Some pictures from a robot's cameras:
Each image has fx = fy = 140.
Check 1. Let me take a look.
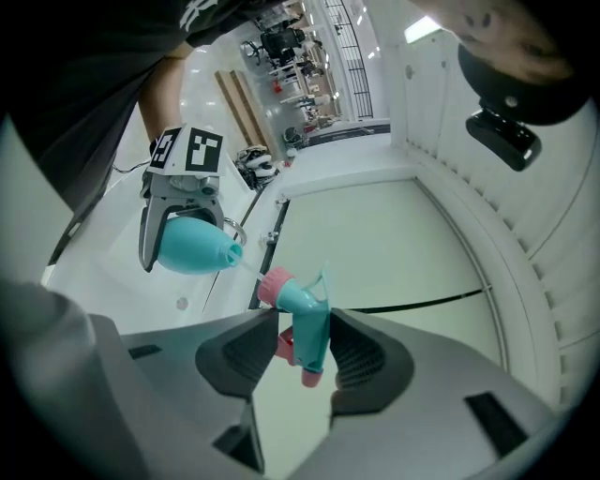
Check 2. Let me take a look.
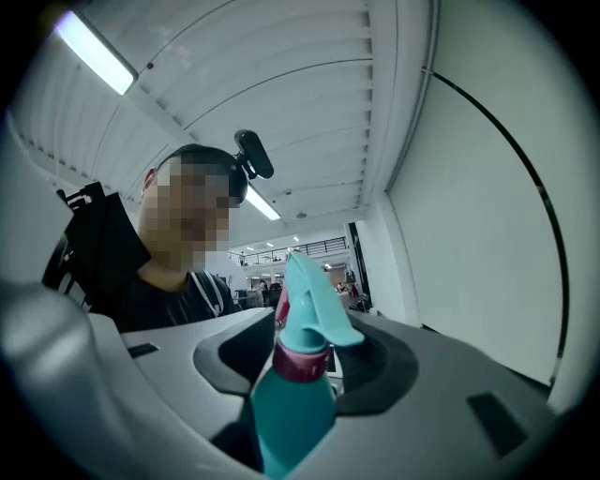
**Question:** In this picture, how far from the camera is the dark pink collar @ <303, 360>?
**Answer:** Around 0.06 meters.

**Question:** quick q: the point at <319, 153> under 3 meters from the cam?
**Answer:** Yes.

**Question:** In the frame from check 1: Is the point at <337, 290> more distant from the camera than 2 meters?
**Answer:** No.

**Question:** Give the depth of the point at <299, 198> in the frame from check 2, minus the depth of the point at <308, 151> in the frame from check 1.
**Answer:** -0.87 meters.

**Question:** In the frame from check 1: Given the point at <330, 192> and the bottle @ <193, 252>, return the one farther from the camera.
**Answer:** The point at <330, 192>.

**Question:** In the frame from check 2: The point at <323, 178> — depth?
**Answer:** Around 2.12 meters.

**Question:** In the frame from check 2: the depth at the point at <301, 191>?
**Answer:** Around 2.38 meters.

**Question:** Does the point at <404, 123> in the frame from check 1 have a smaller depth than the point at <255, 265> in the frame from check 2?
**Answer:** Yes.

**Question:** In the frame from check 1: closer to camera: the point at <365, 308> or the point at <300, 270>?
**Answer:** The point at <365, 308>.

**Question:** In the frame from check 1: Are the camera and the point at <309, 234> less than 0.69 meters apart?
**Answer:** No.

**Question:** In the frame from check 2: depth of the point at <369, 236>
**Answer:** Around 3.03 meters.

